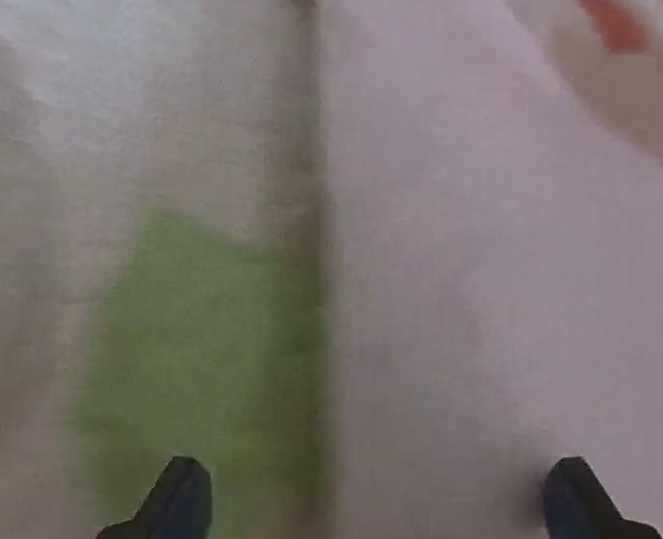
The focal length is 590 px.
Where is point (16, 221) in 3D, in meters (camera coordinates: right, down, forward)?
(-0.089, -0.014, 0.150)

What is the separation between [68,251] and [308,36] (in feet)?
0.414

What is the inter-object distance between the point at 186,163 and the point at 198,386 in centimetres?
7.1

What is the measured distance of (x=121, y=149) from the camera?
0.570 feet

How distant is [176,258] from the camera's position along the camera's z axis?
16.7 centimetres

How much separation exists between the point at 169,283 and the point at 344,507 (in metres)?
0.078

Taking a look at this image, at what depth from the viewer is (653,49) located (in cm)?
40.9

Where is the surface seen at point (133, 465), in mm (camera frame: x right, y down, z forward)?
(-51, 48, 138)

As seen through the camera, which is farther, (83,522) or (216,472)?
(216,472)

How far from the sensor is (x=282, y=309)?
0.174m

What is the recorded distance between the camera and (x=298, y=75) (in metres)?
0.211

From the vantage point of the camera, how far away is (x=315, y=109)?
8.11 inches

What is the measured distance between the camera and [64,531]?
0.402ft

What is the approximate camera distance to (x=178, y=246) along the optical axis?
16.9cm

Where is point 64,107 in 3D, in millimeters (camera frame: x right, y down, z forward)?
(-86, -52, 171)

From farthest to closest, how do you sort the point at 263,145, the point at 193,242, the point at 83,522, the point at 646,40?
the point at 646,40, the point at 263,145, the point at 193,242, the point at 83,522

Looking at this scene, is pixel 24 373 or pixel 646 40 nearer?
pixel 24 373

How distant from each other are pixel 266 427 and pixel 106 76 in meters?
0.125

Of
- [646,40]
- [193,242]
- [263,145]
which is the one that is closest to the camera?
[193,242]

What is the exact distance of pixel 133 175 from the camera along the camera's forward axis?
0.565ft

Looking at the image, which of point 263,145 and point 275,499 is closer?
point 275,499

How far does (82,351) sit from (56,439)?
0.079 feet

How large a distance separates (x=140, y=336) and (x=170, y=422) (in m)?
0.024
